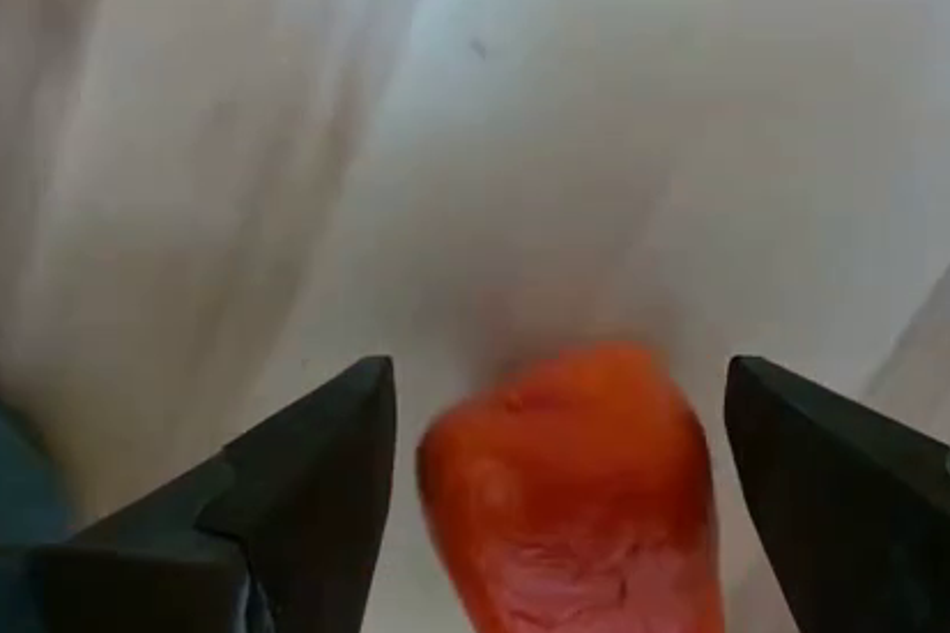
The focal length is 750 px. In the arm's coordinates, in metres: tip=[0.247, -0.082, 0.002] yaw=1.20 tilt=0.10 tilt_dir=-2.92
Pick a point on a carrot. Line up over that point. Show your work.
Carrot: at (564, 461)
Going straight down, the gripper lands at: (561, 395)
Gap right in the picture ≈ 0.000 m
Gap up in the picture ≈ -0.003 m
Picture right, in the arm's axes = (cos(yaw), sin(yaw)) = (cos(1.20), sin(1.20)) = (0.362, 0.932)
Picture up, in the arm's axes = (-sin(yaw), cos(yaw)) = (-0.932, 0.362)
Move = gap right × picture right + gap up × picture up = 0.000 × (0.362, 0.932) + (-0.003) × (-0.932, 0.362) = (0.003, -0.001) m
New position = tip + move = (0.247, -0.082) + (0.003, -0.001) = (0.250, -0.083) m
Length of the move = √(0.003² + (-0.001)²) = 0.003 m
Already lined up (within 0.02 m)? 0.003 < 0.02, so yes
